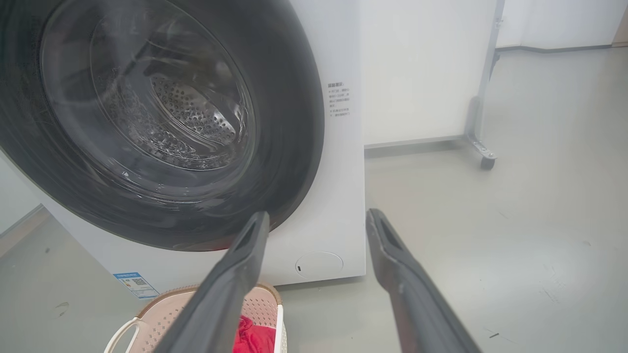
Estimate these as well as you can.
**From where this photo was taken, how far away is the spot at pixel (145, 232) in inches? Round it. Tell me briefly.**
About 16 inches.

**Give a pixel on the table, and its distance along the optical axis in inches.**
I can't find the table in this picture.

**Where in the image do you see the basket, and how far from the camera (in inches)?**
(167, 309), 19 inches

